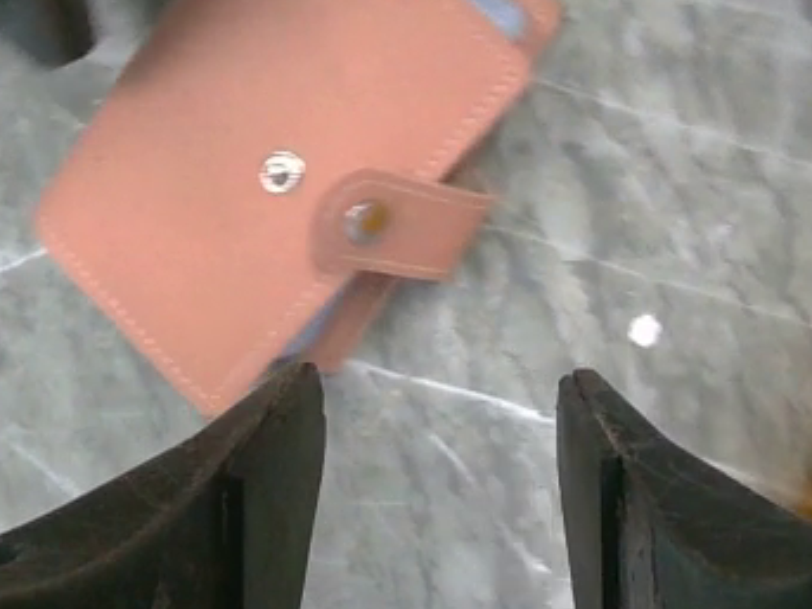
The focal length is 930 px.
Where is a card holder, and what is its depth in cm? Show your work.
Location: (245, 204)
Edge pixels: (143, 49), (460, 257)
Span in pixels = √((460 − 143)² + (257 − 49)²) = 379 px
Actual span ≈ 8.3 cm
Depth = focal length × actual span ÷ span in pixels = 930 × 8.3 ÷ 379 = 20.4 cm
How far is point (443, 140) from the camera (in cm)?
19.0
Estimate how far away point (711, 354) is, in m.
0.22
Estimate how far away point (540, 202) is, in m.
0.22
